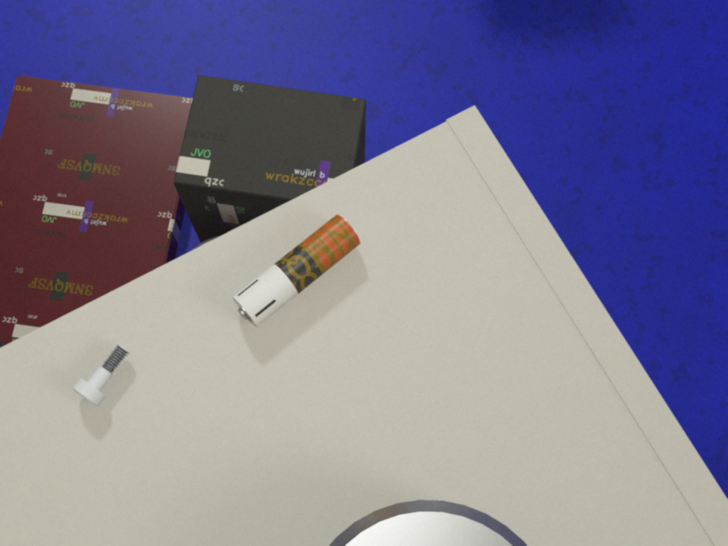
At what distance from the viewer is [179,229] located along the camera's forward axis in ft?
2.351

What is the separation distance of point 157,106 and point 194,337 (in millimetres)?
382

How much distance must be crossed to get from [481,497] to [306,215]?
0.123 metres

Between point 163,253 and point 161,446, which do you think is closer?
point 161,446

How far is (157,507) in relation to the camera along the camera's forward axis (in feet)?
1.176

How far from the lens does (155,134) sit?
71.5 centimetres

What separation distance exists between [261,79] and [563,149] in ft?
0.748

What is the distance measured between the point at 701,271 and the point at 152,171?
39.0 centimetres

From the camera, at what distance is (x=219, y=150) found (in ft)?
1.792

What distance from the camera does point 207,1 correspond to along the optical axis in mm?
776

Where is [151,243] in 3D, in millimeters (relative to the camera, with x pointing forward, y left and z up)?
(691, 144, 20)

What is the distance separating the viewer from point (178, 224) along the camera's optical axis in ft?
2.329

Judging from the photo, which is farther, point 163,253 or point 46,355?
point 163,253

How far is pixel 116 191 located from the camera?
702mm

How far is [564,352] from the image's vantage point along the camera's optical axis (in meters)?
0.376

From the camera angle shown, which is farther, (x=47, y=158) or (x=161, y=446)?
(x=47, y=158)

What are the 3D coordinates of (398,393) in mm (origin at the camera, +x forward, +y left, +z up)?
(371, -13, -44)

